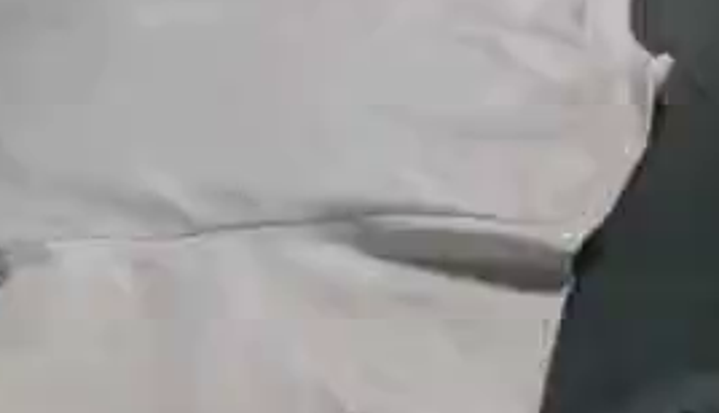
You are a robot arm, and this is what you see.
**What's the camera's distance to point [376, 355] in cm? Round it. Leave out the unit.**
28

**Compare point [229, 95] with point [626, 183]: which one is closer to the camera?**
point [626, 183]

**How do point [706, 84] and point [503, 194] compare, which is closer to the camera?**
point [503, 194]

**Point [706, 207] to point [503, 194], how far in cm? Round it. Leave out the unit.**
8

**Is point [465, 132] less than 20 cm from the camera? Return a boolean.**
False

